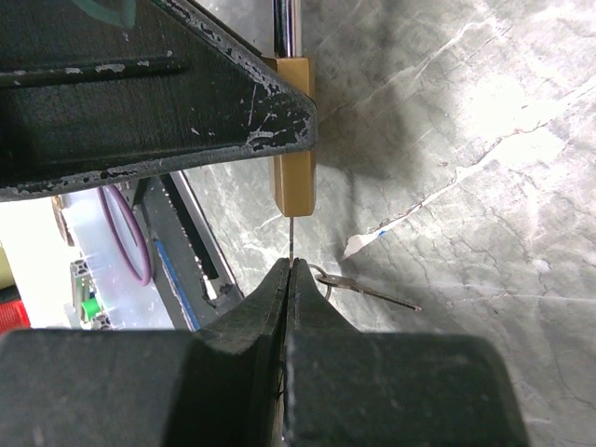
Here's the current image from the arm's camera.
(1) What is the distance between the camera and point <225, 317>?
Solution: ~8.8 centimetres
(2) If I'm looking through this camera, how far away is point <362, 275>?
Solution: ~15.5 centimetres
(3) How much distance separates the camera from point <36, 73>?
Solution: ~7.4 centimetres
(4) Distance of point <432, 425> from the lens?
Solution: ~2.9 centimetres
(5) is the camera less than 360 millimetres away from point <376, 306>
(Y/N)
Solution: Y
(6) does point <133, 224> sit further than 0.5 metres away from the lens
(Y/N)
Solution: N
